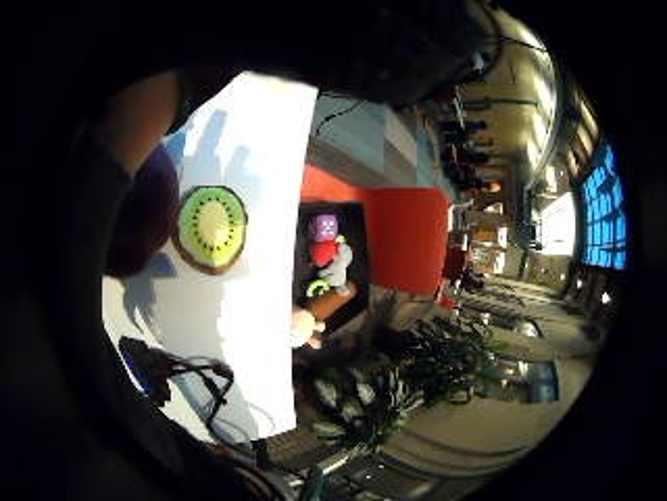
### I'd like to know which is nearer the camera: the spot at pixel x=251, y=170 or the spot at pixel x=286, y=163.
the spot at pixel x=251, y=170

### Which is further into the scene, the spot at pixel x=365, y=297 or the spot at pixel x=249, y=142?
the spot at pixel x=365, y=297

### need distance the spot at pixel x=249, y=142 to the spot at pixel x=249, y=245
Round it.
around 9 cm

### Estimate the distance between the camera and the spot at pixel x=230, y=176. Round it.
around 11 cm

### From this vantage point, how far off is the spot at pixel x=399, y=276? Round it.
around 52 cm

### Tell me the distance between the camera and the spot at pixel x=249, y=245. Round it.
around 13 cm

